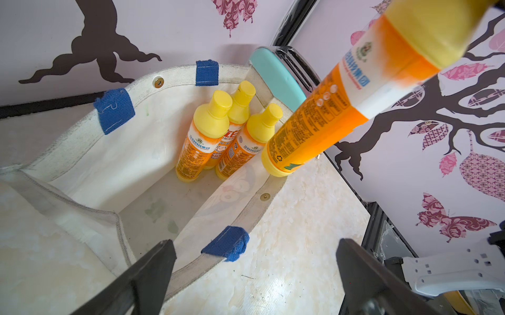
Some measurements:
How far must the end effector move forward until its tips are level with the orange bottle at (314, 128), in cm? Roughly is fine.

~9 cm

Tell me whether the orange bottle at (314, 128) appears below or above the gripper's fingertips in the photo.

Above

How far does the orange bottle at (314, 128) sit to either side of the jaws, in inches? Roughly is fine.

Right by 2 in

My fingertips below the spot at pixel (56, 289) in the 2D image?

No

